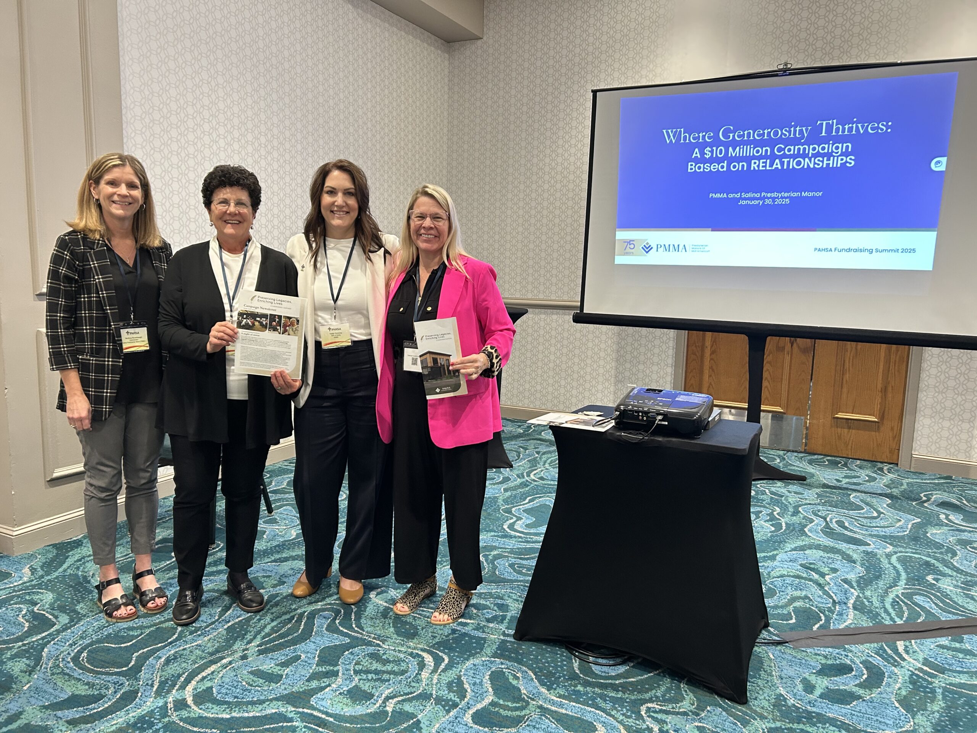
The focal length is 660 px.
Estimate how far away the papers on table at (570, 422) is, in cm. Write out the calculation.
Endpoints: (528, 420), (614, 422)
Physical span ≈ 26.4 cm
Span in the image = √((614 - 528)² + (422 - 420)²) = 86 px
Distance from the camera = focal length × physical span / span in the image = 660 × 26.4 / 86 = 202.6 cm
